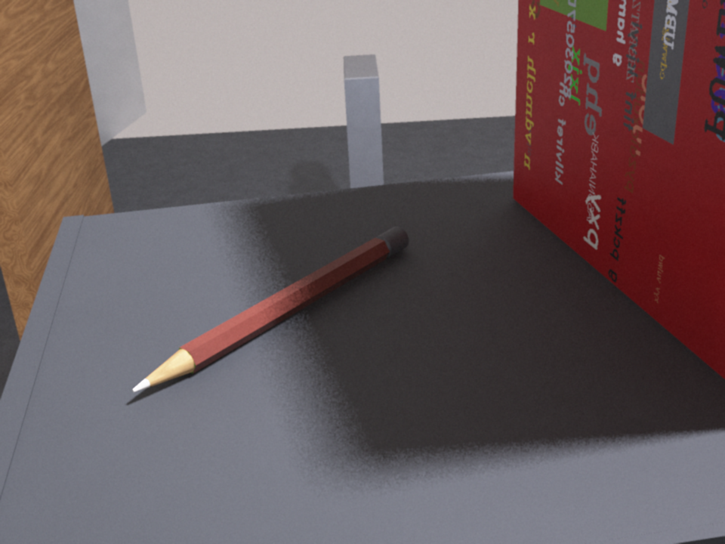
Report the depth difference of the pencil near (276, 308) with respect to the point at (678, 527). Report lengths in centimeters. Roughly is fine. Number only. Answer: 8
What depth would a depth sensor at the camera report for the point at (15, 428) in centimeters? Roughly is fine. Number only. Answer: 25
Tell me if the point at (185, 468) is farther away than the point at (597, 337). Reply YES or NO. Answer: NO
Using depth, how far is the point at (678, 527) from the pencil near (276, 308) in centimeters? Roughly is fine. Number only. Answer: 14
